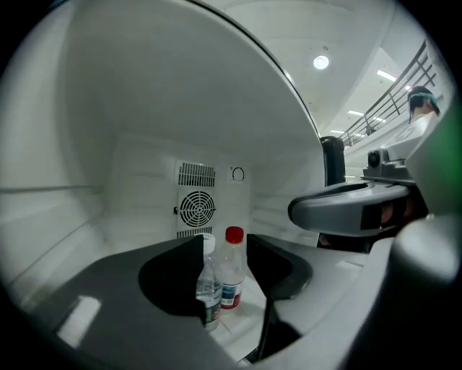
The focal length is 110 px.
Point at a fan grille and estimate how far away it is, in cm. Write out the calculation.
Position in the image: (196, 207)
Edge pixels: (184, 221), (209, 196)
Span in the image = sqrt((209 - 184)^2 + (221 - 196)^2) = 35 px
Actual span ≈ 7.8 cm
Depth = focal length * actual span / span in the image = 110 * 7.8 / 35 = 24.5 cm
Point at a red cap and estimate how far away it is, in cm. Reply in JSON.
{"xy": [234, 234], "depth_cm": 17.6}
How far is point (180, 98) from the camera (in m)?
0.093
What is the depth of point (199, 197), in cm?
23.6
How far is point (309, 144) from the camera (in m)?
0.180
